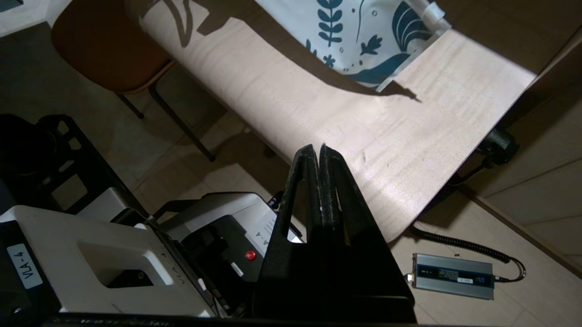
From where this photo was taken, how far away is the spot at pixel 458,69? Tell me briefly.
290 millimetres or so.
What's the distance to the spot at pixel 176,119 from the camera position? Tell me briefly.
Roughly 909 millimetres.
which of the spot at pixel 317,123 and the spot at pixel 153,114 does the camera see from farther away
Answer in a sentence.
The more distant is the spot at pixel 153,114.
